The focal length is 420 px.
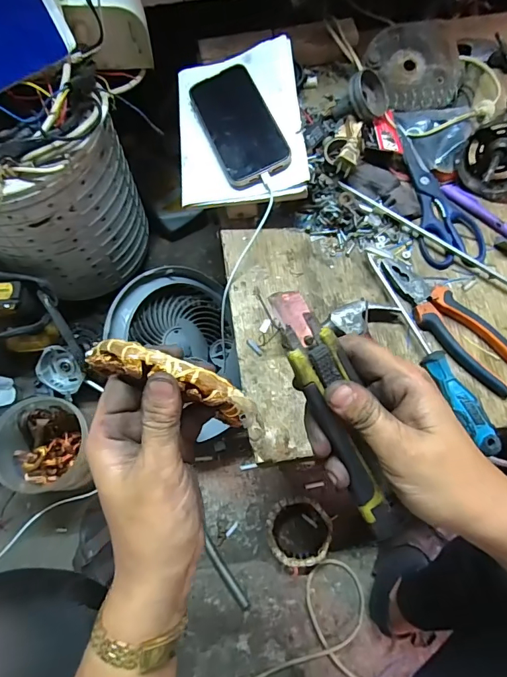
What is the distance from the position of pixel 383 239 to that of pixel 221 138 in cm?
23.0

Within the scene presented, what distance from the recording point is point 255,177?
1.600 feet

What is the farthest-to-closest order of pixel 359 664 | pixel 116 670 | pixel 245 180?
1. pixel 359 664
2. pixel 245 180
3. pixel 116 670

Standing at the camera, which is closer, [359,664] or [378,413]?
[378,413]

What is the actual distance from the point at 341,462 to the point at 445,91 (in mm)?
560

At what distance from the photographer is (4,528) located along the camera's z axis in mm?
723

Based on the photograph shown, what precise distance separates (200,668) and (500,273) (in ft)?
2.357

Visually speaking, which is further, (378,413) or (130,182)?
(130,182)

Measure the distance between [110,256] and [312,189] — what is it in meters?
0.396

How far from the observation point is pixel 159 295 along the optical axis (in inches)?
27.45

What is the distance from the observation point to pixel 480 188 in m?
0.522

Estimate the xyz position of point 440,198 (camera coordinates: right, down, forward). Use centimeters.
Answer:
(22.8, -17.0, 50.9)

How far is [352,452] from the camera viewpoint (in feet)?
0.787

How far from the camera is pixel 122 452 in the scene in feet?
0.735

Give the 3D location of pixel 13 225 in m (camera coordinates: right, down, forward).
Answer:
(-0.329, -0.155, 0.574)

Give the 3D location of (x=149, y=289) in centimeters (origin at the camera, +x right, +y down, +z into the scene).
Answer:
(-17.0, -8.0, 68.6)

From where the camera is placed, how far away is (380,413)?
22.0 centimetres

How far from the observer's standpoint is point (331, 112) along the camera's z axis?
571 mm

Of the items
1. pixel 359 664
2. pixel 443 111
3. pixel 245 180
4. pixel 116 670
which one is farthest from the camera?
pixel 359 664

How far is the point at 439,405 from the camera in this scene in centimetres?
22.3

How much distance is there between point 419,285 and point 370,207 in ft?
0.376

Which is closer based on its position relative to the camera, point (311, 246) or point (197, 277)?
point (311, 246)

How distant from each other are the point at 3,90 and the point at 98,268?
29.4cm
